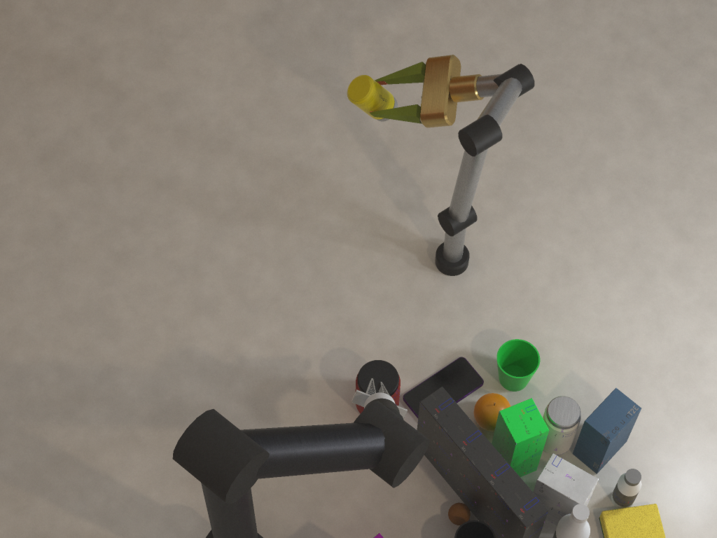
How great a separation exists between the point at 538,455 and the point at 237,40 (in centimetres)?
124.0

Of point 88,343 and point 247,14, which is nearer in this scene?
point 88,343

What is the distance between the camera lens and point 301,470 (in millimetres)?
2241

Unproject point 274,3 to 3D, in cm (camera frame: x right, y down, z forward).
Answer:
(-20.0, -62.8, 335.1)

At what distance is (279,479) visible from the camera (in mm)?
2767

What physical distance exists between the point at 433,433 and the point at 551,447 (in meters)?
0.260

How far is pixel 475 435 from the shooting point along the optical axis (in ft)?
8.499

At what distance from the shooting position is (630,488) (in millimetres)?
2657

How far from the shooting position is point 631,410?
2663mm

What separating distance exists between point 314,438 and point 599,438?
2.180 ft

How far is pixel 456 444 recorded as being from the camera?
258.2cm

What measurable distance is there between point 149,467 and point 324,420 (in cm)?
35.7

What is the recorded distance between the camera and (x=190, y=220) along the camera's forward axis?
3.056 metres

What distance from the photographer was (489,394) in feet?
9.175

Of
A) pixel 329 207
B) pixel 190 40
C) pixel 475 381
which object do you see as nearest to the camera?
pixel 475 381

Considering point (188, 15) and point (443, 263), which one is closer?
point (443, 263)

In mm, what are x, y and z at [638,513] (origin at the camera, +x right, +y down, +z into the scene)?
(534, 466, 2699)
